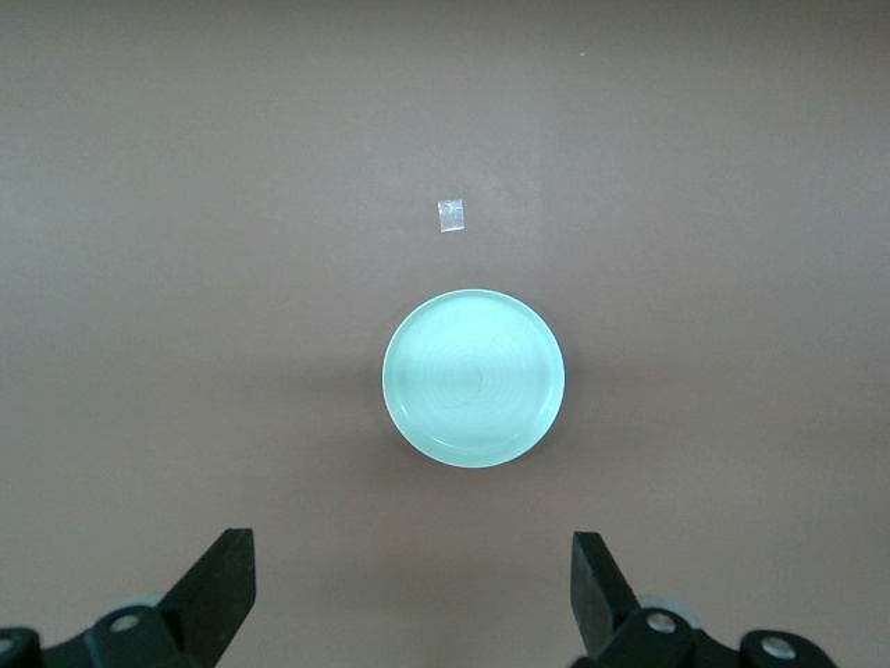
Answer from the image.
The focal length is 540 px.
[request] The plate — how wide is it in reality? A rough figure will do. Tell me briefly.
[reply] It's about 7 inches across.
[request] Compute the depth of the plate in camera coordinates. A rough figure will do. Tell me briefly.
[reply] The depth is 22 inches.
